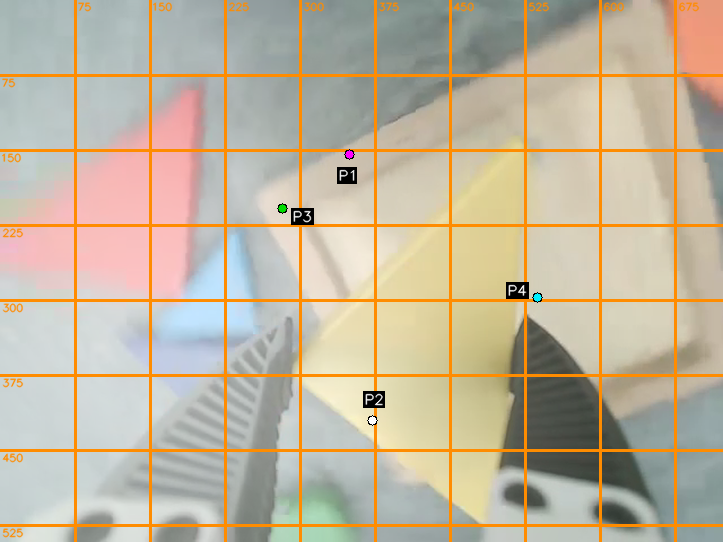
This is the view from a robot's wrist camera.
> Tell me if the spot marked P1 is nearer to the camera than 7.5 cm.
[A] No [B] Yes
[A] No
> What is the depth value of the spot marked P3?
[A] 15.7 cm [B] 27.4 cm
[A] 15.7 cm
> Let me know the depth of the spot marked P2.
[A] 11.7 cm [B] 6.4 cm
[A] 11.7 cm
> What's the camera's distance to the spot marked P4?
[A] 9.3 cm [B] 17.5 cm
[B] 17.5 cm
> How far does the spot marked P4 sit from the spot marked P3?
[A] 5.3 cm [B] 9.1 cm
[B] 9.1 cm
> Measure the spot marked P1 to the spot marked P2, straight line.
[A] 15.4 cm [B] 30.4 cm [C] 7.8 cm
[C] 7.8 cm
